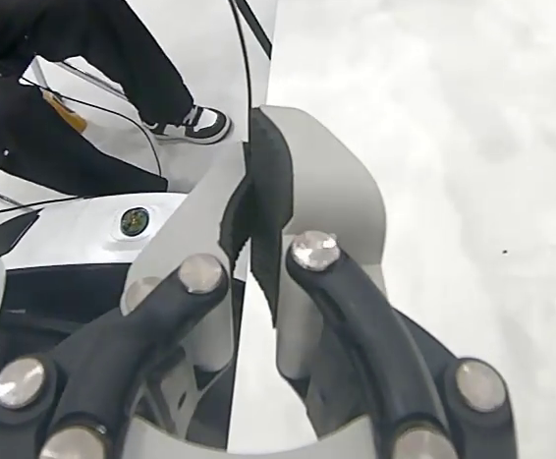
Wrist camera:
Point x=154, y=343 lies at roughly 7.9 centimeters from the camera.
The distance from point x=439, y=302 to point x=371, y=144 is 10.5 centimeters.
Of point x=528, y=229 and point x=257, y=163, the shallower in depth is point x=257, y=163.
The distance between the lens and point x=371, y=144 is 31.8 centimeters.
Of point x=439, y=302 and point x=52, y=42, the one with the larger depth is point x=52, y=42.
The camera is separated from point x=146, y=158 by 104.7 centimeters.
